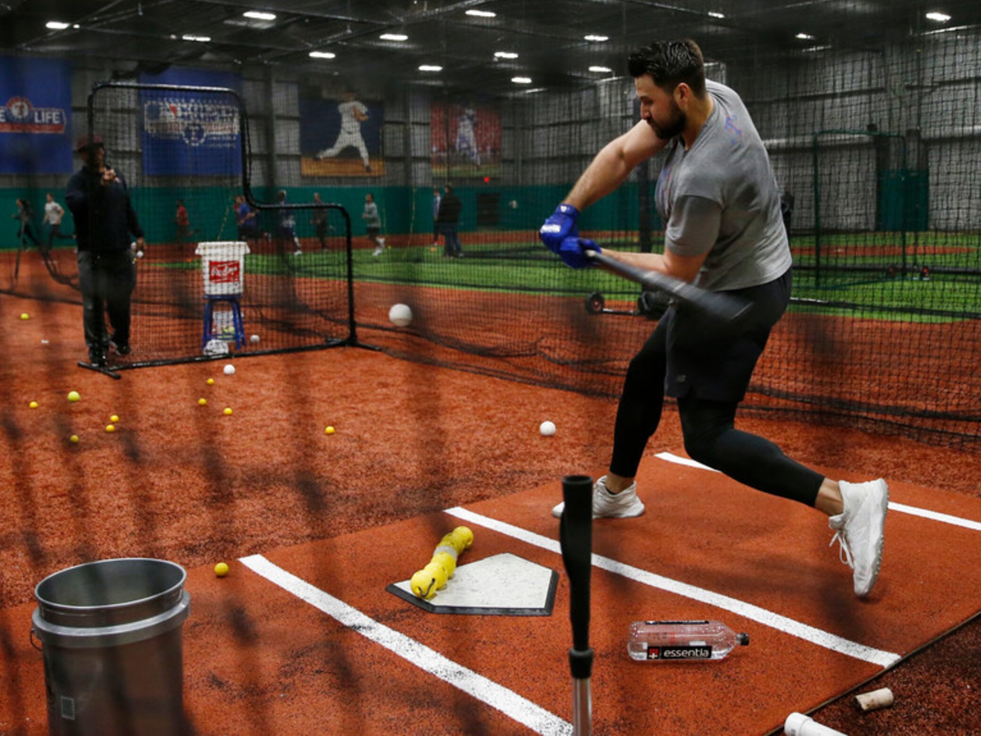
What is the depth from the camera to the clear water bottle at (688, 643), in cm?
263.3
